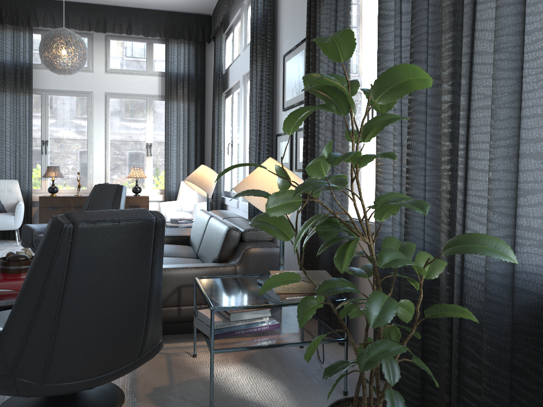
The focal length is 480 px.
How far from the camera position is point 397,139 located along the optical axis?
207 centimetres

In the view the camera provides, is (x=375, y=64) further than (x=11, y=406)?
Yes

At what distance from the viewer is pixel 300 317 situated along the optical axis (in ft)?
4.55

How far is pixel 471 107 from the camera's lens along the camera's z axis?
5.22ft

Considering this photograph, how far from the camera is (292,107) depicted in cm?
376

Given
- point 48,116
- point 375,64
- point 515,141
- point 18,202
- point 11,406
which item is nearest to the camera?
point 515,141

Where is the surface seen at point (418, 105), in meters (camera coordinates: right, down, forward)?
(0.58, -0.39, 1.90)

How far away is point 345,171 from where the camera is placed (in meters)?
2.61

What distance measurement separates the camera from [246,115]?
18.2ft

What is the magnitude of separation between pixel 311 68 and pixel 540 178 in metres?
1.90

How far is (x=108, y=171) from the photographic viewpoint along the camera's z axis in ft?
22.9

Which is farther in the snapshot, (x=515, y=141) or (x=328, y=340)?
(x=328, y=340)

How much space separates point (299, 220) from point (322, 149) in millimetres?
897

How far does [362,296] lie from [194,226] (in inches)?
74.6

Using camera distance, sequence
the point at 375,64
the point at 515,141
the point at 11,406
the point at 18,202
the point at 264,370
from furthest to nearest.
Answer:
the point at 18,202 > the point at 375,64 > the point at 264,370 > the point at 11,406 > the point at 515,141

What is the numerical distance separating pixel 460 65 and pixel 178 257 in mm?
2458

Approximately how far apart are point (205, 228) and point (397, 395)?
2.42m

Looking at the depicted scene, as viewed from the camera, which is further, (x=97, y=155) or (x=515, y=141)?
(x=97, y=155)

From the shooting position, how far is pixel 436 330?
6.25ft

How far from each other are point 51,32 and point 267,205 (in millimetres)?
4846

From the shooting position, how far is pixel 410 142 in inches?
76.3

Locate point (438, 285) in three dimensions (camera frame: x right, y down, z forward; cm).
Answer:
(65, 32, 189)

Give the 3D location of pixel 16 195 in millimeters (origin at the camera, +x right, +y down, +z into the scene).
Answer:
(-3400, -107, 6442)
